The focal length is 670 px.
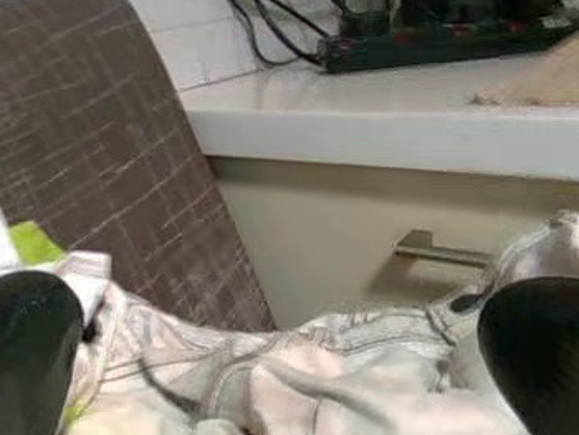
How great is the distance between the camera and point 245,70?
27.87 inches

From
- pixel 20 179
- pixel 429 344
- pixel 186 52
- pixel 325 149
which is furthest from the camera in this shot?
pixel 186 52

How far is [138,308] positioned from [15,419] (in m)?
0.305

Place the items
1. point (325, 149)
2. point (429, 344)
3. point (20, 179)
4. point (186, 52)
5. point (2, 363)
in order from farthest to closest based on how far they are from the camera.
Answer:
point (186, 52), point (325, 149), point (20, 179), point (429, 344), point (2, 363)

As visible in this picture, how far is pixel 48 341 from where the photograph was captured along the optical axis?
0.088 metres

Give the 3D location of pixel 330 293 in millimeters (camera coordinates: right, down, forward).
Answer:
(31, 59, 520)

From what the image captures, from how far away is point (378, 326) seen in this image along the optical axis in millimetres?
372

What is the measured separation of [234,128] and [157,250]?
11.0 cm

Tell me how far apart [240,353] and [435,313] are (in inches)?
4.56

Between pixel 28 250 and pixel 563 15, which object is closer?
pixel 28 250

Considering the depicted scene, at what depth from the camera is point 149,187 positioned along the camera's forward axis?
0.471 metres

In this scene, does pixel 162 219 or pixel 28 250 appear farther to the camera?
pixel 162 219

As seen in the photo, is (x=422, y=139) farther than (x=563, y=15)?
No

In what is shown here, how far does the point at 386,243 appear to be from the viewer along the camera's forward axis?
1.564 ft

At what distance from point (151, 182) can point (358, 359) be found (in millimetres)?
219

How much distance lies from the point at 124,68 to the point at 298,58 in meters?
0.296

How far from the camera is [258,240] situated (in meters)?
0.539

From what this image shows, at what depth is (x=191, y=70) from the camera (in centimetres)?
64.8

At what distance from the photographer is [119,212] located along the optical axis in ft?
1.468

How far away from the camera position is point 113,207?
1.456ft

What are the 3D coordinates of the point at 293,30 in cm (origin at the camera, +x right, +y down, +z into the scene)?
(0.3, -20.1, 74.3)

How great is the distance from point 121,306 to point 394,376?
15.2cm

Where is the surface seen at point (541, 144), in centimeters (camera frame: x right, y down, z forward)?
(14.1, -4.0, 39.4)
